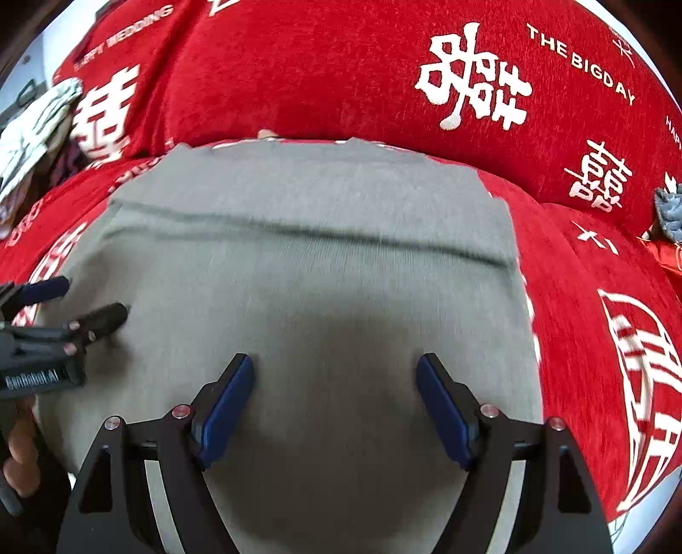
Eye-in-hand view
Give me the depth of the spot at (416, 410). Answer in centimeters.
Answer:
10.7 centimeters
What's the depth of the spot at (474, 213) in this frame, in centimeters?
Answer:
17.8 centimeters
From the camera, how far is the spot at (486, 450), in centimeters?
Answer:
5.5 centimeters
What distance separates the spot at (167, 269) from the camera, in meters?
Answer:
0.156 meters
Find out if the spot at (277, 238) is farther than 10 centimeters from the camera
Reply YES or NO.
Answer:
YES
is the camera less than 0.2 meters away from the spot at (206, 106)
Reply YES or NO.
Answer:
NO
